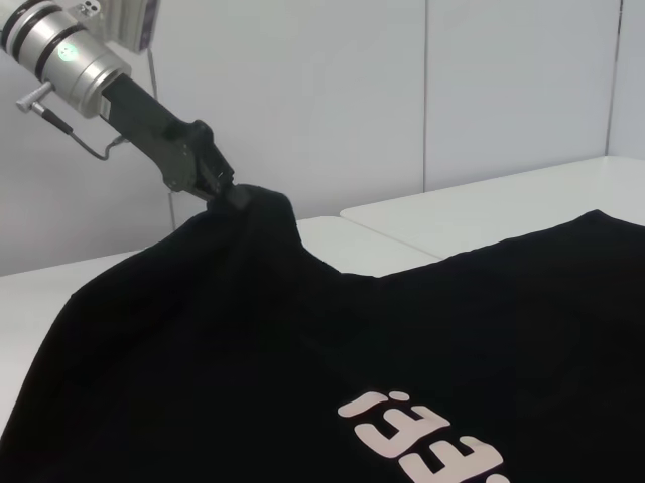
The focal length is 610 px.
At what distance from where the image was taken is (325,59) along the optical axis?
32.08 inches

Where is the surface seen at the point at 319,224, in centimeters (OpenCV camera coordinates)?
(-1.2, -2.4, 80.0)

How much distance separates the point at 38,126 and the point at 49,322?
0.869 ft

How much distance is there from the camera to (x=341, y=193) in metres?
0.89

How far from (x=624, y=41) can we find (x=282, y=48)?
59.1cm

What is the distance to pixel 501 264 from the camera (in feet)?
2.05

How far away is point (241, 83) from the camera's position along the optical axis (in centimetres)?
78.0

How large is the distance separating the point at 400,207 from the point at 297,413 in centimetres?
51.6

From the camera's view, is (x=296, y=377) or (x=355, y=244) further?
(x=355, y=244)

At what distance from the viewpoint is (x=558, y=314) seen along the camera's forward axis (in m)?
0.51

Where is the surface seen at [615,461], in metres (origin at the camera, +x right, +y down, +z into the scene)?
(0.155, 0.119, 0.334)

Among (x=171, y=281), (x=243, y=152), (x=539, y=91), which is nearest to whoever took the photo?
(x=171, y=281)

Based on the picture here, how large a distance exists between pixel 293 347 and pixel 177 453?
135 millimetres

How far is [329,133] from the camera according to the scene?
2.789ft

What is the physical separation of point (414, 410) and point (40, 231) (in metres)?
0.53

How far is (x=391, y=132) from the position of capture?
89.1cm

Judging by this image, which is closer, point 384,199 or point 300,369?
point 300,369

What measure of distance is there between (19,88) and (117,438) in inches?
18.56

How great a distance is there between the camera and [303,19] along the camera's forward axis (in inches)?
30.97

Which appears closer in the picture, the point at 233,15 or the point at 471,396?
the point at 471,396

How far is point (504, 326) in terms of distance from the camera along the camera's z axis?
1.615 ft

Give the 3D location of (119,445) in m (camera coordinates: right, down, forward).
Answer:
(-0.123, 0.120, 0.364)

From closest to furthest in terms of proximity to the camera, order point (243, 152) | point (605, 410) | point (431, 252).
point (605, 410), point (431, 252), point (243, 152)
